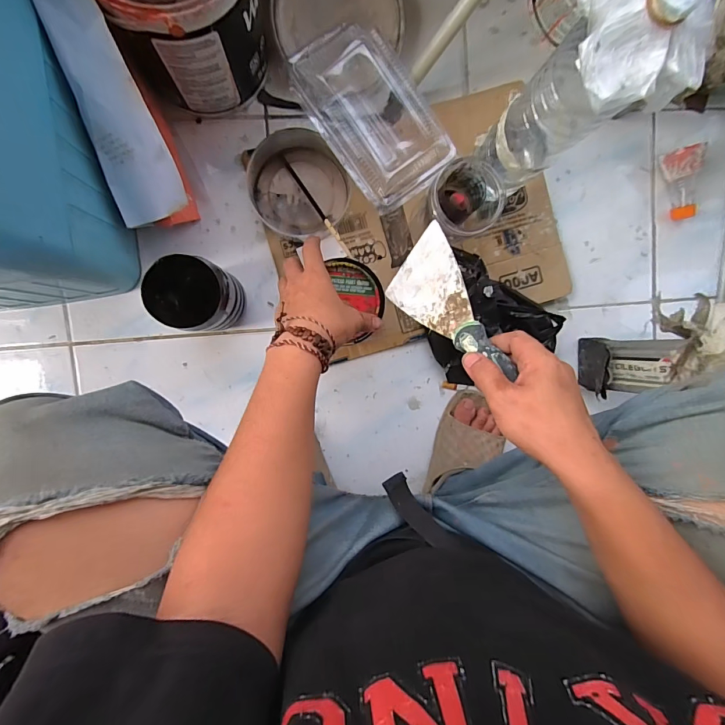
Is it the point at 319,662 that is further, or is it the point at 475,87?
the point at 475,87

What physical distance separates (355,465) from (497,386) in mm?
355

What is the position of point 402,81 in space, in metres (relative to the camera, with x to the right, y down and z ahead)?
(0.055, -0.380, 0.523)

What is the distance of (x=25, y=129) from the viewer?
36.0cm

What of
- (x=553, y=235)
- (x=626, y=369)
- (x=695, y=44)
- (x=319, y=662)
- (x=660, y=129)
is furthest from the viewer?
(x=660, y=129)

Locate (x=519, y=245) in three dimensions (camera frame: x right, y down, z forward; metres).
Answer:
(0.240, -0.178, 0.590)

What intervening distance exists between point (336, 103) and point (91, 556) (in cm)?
57.7

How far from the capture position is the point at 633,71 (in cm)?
29.6

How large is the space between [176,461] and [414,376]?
397mm

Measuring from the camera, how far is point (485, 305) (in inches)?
20.11

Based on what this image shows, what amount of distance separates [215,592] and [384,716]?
4.38 inches

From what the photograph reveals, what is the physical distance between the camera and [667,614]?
0.796ft

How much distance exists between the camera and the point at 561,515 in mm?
337

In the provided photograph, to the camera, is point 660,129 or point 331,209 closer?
point 331,209

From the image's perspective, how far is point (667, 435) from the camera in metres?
0.305

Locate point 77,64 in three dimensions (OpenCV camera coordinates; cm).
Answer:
(-29.4, -30.8, 40.0)

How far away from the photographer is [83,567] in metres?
0.235

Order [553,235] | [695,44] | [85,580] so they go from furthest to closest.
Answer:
[553,235], [695,44], [85,580]

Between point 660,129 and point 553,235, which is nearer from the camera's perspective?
point 553,235

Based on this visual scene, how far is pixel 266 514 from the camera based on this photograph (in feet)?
0.848

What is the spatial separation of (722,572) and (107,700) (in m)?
0.387

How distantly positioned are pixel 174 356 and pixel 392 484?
385 mm

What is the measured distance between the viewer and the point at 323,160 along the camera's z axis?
56.3cm
